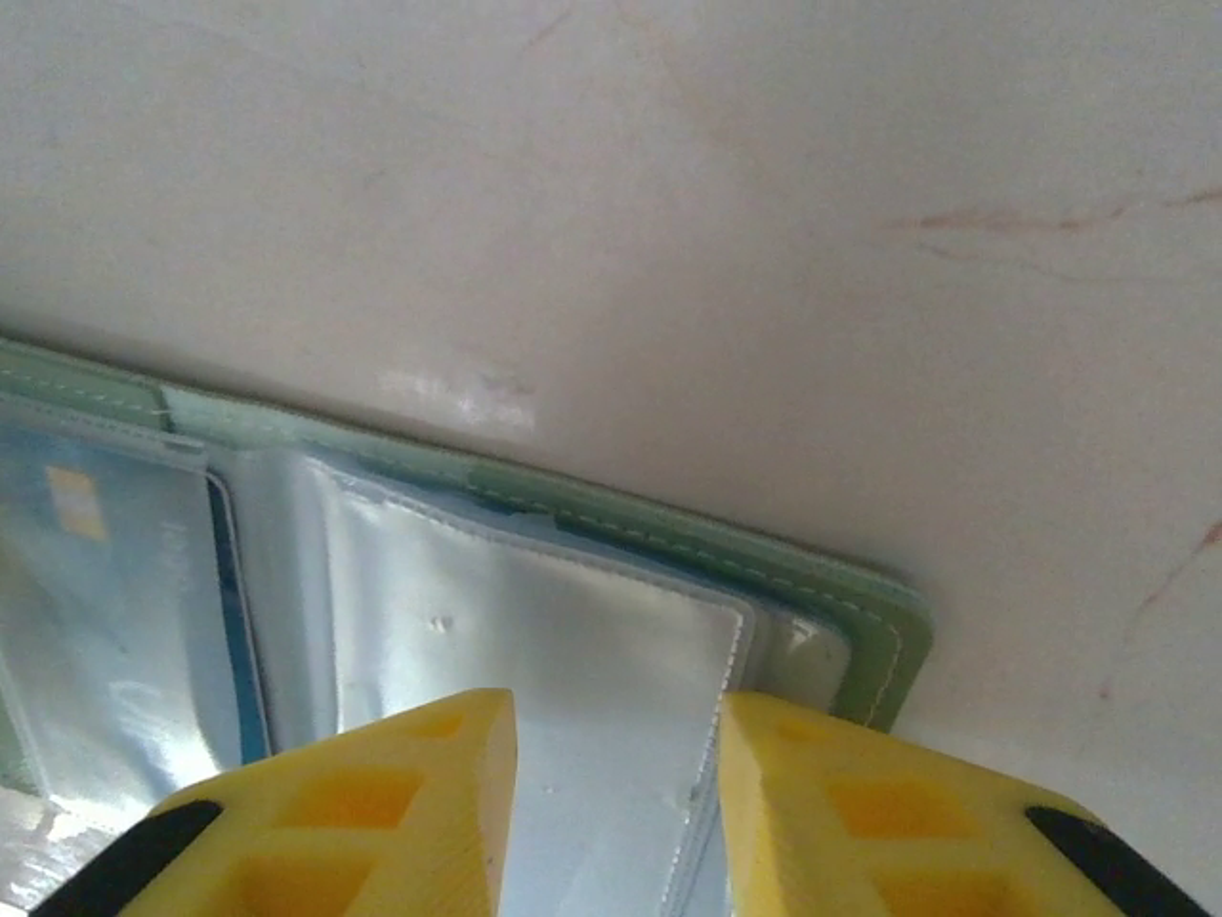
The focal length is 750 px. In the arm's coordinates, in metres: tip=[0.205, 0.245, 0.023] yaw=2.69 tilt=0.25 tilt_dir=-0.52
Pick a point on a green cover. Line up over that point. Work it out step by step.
Green cover: pixel (839, 633)
Going straight down, the gripper lands at: (630, 689)
Gap right in the image ≈ 0.026 m
Gap up in the image ≈ 0.014 m
Image right, in the arm's axes = (cos(yaw), sin(yaw)) = (cos(2.69), sin(2.69)) = (-0.900, 0.436)
Image up, in the arm's axes = (-sin(yaw), cos(yaw)) = (-0.436, -0.900)
Move = gap right × image right + gap up × image up = 0.026 × (-0.900, 0.436) + 0.014 × (-0.436, -0.900) = (-0.030, -0.001) m
Target = tip + move = (0.205, 0.245) + (-0.030, -0.001) = (0.175, 0.244) m
Distance to move = √((-0.030)² + (-0.001)²) = 0.030 m
Lined up already (within 0.02 m)? 0.030 ≥ 0.02, so no
